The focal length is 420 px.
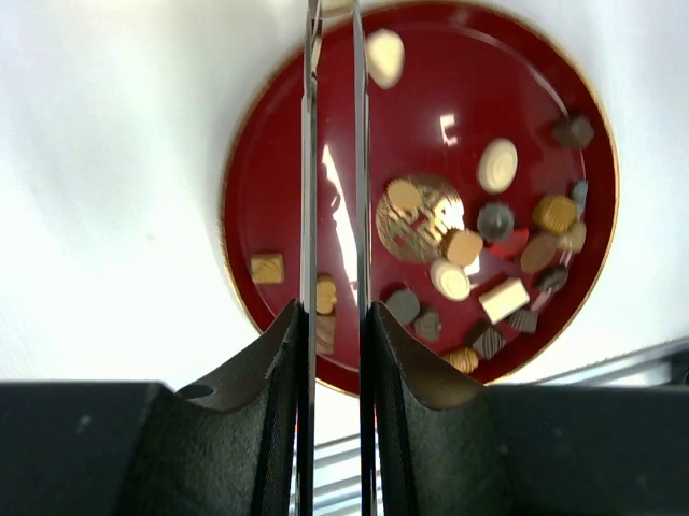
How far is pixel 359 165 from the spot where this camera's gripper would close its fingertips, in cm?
18.8

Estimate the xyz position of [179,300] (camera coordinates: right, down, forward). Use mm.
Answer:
(-131, 32, 332)

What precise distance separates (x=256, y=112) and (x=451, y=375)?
0.25 meters

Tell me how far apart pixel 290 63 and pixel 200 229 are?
0.14 meters

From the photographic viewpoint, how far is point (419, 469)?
0.06 meters

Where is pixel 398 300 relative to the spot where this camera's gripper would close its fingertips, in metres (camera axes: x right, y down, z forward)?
(0.045, 0.013, 0.184)

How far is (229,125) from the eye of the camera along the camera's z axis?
304mm

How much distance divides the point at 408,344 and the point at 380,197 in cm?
23.4

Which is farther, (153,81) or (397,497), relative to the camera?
(153,81)

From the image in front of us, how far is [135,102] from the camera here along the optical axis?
11.54 inches

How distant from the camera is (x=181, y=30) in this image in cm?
28.5

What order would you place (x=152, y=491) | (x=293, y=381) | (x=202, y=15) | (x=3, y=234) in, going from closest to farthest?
1. (x=152, y=491)
2. (x=293, y=381)
3. (x=202, y=15)
4. (x=3, y=234)

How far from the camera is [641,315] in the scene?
0.38 metres

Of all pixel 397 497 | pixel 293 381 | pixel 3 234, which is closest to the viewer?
pixel 397 497

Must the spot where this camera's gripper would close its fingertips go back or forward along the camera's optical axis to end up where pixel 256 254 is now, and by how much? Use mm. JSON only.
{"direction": "forward", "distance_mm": 176}

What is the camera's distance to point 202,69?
0.960 feet

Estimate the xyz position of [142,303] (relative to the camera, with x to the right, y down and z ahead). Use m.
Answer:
(-0.159, 0.034, 0.329)

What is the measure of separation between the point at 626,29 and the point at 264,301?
13.64 inches

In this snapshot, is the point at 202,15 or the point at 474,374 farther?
the point at 474,374

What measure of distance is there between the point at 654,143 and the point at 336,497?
416mm

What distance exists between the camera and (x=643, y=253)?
0.37 meters

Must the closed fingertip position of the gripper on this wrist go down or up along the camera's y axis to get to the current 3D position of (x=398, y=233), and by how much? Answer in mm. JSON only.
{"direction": "up", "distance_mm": 39}

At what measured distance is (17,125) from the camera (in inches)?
11.35

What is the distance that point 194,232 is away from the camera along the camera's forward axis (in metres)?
0.32

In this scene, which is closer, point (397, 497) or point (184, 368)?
point (397, 497)

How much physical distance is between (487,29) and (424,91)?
0.06m

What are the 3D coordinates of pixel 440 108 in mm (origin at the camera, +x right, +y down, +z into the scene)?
(71, -113, 313)
